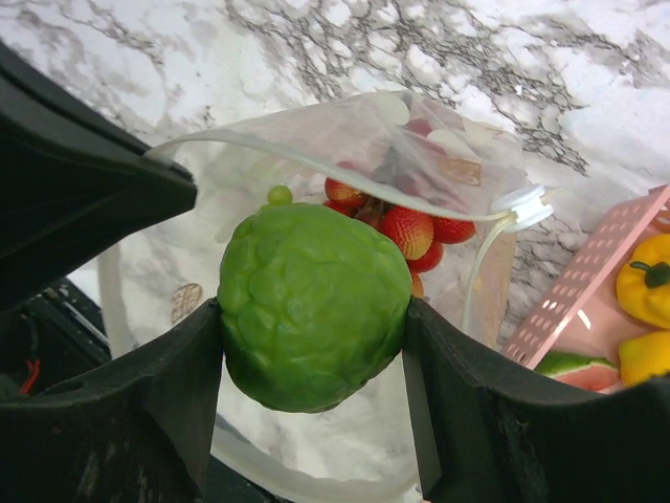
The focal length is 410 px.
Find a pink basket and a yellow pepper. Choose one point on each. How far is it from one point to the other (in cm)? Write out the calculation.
Pink basket: at (561, 319), depth ≈ 27.4 cm
Yellow pepper: at (643, 280), depth ≈ 30.3 cm
Offset across the image ≈ 8.1 cm
Depth offset = 30.3 - 27.4 = 2.9 cm
Straight-line distance = sqrt(offset across the image^2 + depth offset^2) = sqrt(8.1^2 + 2.9^2) = 8.6 cm
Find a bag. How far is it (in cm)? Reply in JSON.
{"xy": [363, 471], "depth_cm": 37.4}
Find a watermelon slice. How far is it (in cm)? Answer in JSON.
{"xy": [587, 372], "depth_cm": 31.8}
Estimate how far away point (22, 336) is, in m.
0.389
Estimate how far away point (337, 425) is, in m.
0.375
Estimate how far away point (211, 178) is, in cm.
38.4
